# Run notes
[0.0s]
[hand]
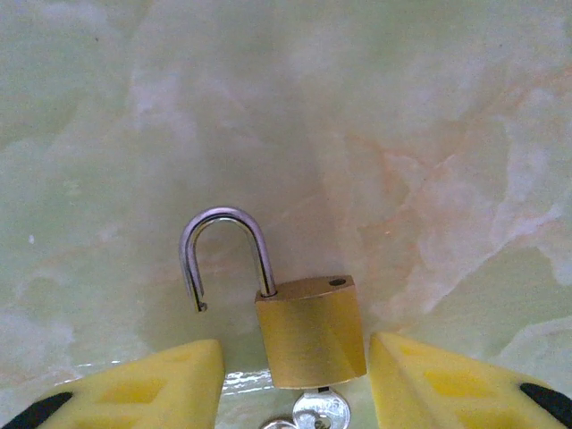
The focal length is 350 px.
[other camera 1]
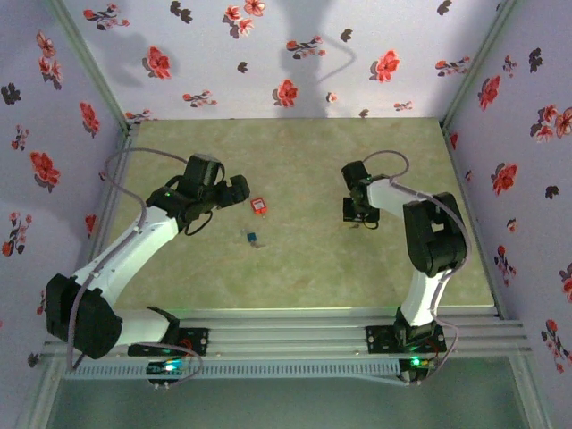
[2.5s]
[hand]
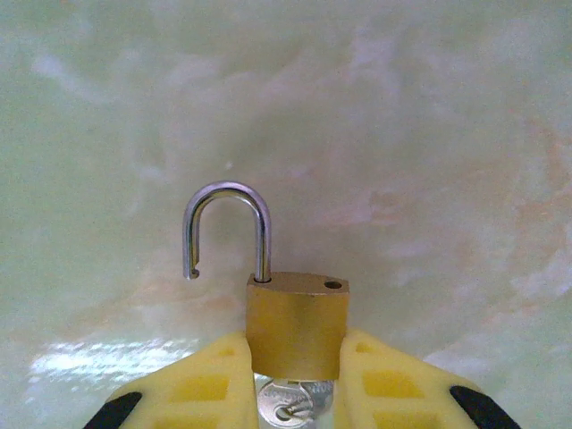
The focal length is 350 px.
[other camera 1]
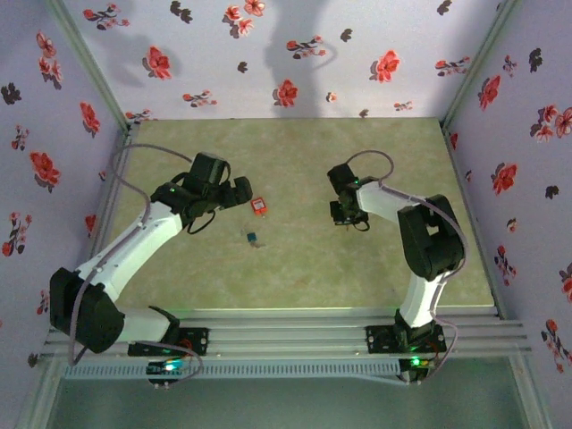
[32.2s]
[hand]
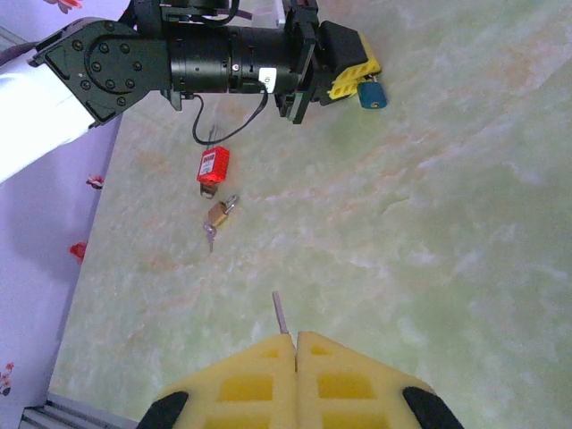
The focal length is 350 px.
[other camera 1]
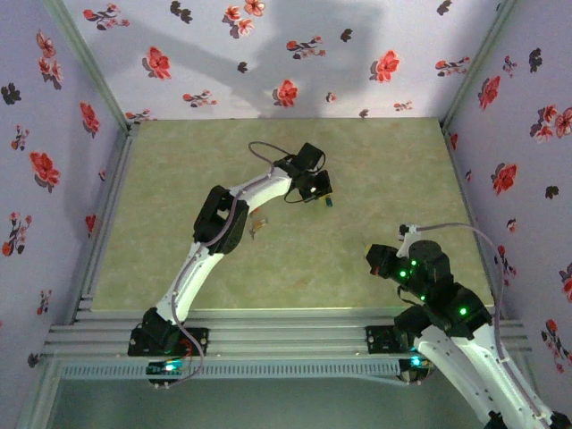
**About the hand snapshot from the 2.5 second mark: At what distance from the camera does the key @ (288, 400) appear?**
3.6 inches

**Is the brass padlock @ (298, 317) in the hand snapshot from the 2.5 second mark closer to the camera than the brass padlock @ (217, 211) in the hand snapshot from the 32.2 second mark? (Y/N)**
Y

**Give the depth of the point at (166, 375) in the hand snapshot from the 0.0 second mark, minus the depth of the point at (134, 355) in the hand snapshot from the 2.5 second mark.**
-1.2 inches

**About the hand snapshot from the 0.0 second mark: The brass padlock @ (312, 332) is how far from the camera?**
3.2 inches

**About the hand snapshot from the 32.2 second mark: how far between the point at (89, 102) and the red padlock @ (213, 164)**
8.8 inches

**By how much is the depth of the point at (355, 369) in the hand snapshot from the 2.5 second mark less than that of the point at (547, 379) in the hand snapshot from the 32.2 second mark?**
5.0 inches

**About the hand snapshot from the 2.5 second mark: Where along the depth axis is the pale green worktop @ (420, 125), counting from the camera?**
3.7 inches

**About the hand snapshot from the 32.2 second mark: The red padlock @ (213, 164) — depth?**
18.4 inches

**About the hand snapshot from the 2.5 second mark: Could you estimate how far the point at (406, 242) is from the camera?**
3.9 inches

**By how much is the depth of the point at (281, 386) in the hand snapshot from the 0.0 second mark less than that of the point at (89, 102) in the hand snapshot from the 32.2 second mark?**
6.4 inches

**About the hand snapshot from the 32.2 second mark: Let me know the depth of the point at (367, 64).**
12.9 inches

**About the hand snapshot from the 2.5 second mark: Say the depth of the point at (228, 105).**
3.5 inches

